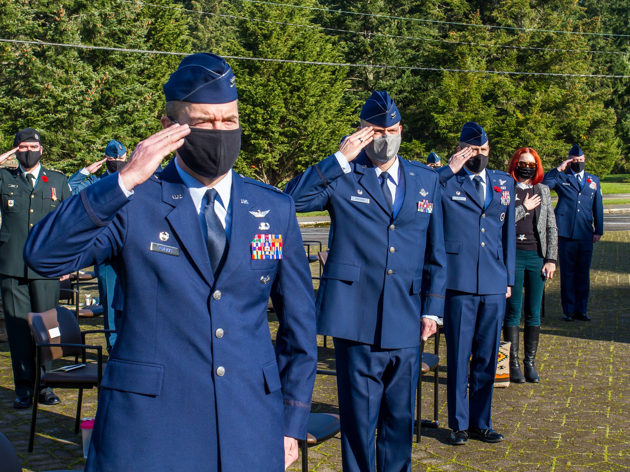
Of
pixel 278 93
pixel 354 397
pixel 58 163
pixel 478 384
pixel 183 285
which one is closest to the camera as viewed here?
pixel 183 285

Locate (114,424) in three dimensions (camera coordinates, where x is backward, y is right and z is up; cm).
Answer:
(-202, -59, -56)

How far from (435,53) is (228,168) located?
43503 millimetres

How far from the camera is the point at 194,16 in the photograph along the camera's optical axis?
215 feet

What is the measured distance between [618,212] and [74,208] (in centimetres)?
3387

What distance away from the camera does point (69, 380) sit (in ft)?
17.6

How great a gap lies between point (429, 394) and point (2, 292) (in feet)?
14.2

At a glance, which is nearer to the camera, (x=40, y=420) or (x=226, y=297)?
(x=226, y=297)

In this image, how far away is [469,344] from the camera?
540cm

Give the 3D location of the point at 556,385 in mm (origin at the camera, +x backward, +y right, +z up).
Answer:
(-6851, 2431, -1508)

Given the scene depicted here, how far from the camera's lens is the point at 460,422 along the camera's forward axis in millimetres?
5276

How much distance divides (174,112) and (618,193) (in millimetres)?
49355

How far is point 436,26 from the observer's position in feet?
158

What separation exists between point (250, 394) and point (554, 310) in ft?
31.6

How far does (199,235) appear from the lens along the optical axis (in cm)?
213

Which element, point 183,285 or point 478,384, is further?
point 478,384

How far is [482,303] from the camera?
17.8 feet

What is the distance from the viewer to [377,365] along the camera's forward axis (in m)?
3.89

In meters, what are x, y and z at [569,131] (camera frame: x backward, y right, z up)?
(-45.87, 17.12, 7.04)

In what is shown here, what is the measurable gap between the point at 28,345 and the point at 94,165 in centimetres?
415

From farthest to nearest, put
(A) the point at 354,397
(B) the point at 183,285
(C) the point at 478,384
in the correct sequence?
(C) the point at 478,384 > (A) the point at 354,397 > (B) the point at 183,285

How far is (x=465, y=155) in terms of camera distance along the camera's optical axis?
17.3 feet

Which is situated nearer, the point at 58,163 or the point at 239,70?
the point at 58,163
